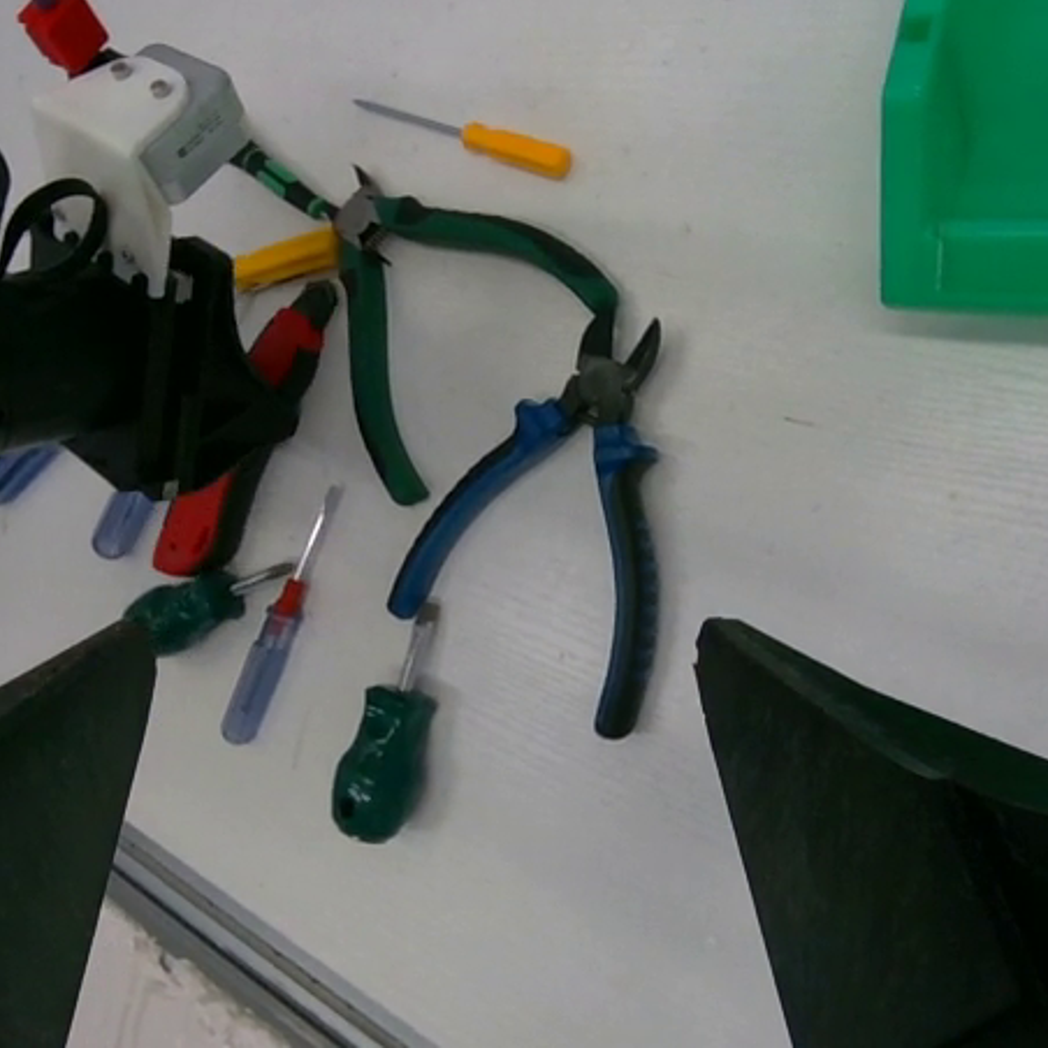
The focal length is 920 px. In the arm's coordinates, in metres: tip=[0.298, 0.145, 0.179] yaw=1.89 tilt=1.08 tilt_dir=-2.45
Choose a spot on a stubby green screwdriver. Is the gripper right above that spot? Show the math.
Stubby green screwdriver: at (383, 768)
Where the gripper would land: (747, 624)
Error right in the picture ≈ -0.135 m
Error up in the picture ≈ -0.054 m
Picture right, in the arm's axes = (cos(yaw), sin(yaw)) = (cos(1.89), sin(1.89)) = (-0.314, 0.949)
Picture up, in the arm's axes = (-sin(yaw), cos(yaw)) = (-0.949, -0.314)
Move = error right × picture right + error up × picture up = -0.135 × (-0.314, 0.949) + (-0.054) × (-0.949, -0.314) = (0.094, -0.111) m
New position = tip + move = (0.298, 0.145) + (0.094, -0.111) = (0.392, 0.034) m
Distance to move = √(0.094² + (-0.111)²) = 0.145 m
Lined up (within 0.02 m)? 0.145 ≥ 0.02, so no
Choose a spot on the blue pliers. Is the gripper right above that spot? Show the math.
Blue pliers: at (594, 399)
Where the gripper would land: (747, 624)
Error right in the picture ≈ -0.044 m
Error up in the picture ≈ 0.080 m
Picture right, in the arm's axes = (cos(yaw), sin(yaw)) = (cos(1.89), sin(1.89)) = (-0.314, 0.949)
Picture up, in the arm's axes = (-sin(yaw), cos(yaw)) = (-0.949, -0.314)
Move = error right × picture right + error up × picture up = -0.044 × (-0.314, 0.949) + 0.080 × (-0.949, -0.314) = (-0.062, -0.067) m
New position = tip + move = (0.298, 0.145) + (-0.062, -0.067) = (0.236, 0.078) m
Distance to move = √((-0.062)² + (-0.067)²) = 0.091 m
Lined up (within 0.02 m)? 0.091 ≥ 0.02, so no
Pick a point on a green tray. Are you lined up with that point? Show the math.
Green tray: at (1021, 107)
Where the gripper would land: (747, 624)
Error right in the picture ≈ 0.091 m
Error up in the picture ≈ 0.152 m
Picture right, in the arm's axes = (cos(yaw), sin(yaw)) = (cos(1.89), sin(1.89)) = (-0.314, 0.949)
Picture up, in the arm's axes = (-sin(yaw), cos(yaw)) = (-0.949, -0.314)
Move = error right × picture right + error up × picture up = 0.091 × (-0.314, 0.949) + 0.152 × (-0.949, -0.314) = (-0.173, 0.039) m
New position = tip + move = (0.298, 0.145) + (-0.173, 0.039) = (0.125, 0.184) m
Distance to move = √((-0.173)² + 0.039²) = 0.177 m
Lined up (within 0.02 m)? 0.177 ≥ 0.02, so no
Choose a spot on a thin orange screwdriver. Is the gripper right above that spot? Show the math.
Thin orange screwdriver: at (527, 154)
Where the gripper would land: (747, 624)
Error right in the picture ≈ -0.071 m
Error up in the picture ≈ 0.184 m
Picture right, in the arm's axes = (cos(yaw), sin(yaw)) = (cos(1.89), sin(1.89)) = (-0.314, 0.949)
Picture up, in the arm's axes = (-sin(yaw), cos(yaw)) = (-0.949, -0.314)
Move = error right × picture right + error up × picture up = -0.071 × (-0.314, 0.949) + 0.184 × (-0.949, -0.314) = (-0.152, -0.125) m
New position = tip + move = (0.298, 0.145) + (-0.152, -0.125) = (0.146, 0.020) m
Distance to move = √((-0.152)² + (-0.125)²) = 0.197 m
Lined up (within 0.02 m)? 0.197 ≥ 0.02, so no
